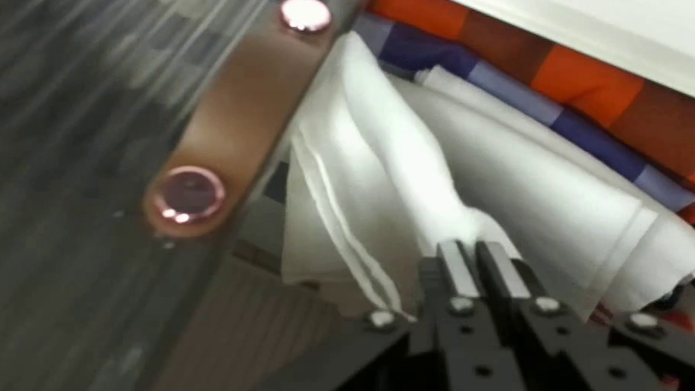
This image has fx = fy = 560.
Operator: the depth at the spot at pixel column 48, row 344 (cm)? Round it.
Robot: Roughly 12 centimetres.
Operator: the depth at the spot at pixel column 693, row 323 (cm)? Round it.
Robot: Roughly 26 centimetres.
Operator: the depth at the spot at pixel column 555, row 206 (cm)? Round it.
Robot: Roughly 22 centimetres.
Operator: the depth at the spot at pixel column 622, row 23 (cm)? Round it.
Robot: Roughly 21 centimetres.
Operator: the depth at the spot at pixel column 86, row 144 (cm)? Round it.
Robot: Roughly 15 centimetres.
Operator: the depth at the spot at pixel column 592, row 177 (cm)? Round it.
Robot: Roughly 23 centimetres.
